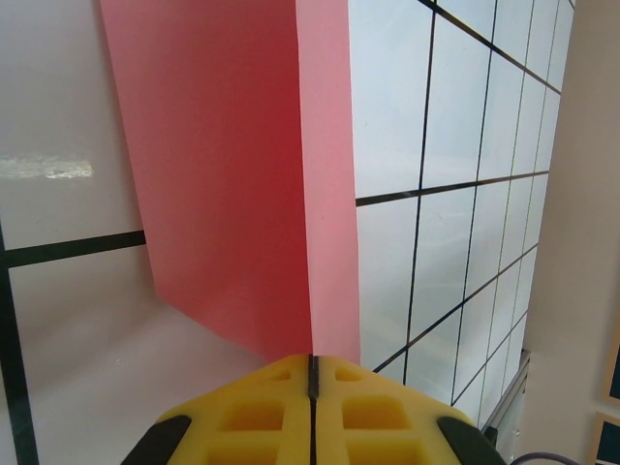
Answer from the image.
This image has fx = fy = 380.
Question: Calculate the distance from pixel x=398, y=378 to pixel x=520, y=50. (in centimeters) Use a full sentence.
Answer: As the crow flies, pixel x=398, y=378 to pixel x=520, y=50 is 29.9 centimetres.

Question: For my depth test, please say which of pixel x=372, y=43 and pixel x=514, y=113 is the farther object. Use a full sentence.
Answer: Of pixel x=372, y=43 and pixel x=514, y=113, the more distant from the viewpoint is pixel x=514, y=113.

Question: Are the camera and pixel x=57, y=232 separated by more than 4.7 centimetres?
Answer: yes

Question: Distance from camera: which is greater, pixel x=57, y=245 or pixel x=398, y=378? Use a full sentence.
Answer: From the camera's viewpoint, the farther of pixel x=57, y=245 and pixel x=398, y=378 is pixel x=398, y=378.

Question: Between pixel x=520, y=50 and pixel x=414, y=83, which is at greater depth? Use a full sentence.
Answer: Between pixel x=520, y=50 and pixel x=414, y=83, the greater distance from the camera belongs to pixel x=520, y=50.

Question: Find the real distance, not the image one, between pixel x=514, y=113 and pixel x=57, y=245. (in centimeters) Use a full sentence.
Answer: A string stretched from pixel x=514, y=113 to pixel x=57, y=245 would measure 37.8 centimetres.

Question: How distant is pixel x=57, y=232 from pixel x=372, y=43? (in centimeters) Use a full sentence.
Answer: Pixel x=372, y=43 and pixel x=57, y=232 are 14.4 centimetres apart.

